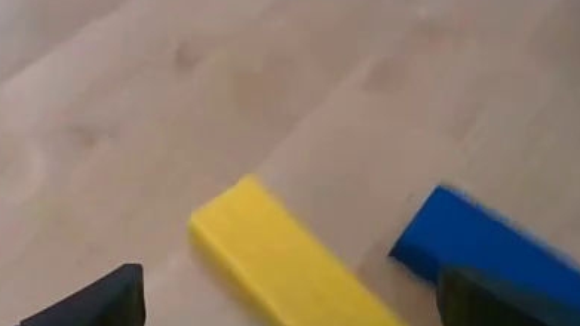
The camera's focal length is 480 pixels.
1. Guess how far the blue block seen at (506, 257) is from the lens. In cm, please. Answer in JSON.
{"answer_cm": 13.6}
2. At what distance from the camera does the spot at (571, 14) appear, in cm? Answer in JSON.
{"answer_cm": 22.9}
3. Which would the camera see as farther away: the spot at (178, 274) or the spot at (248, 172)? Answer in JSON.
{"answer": "spot at (248, 172)"}
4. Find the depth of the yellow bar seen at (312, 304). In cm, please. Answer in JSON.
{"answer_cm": 12.2}
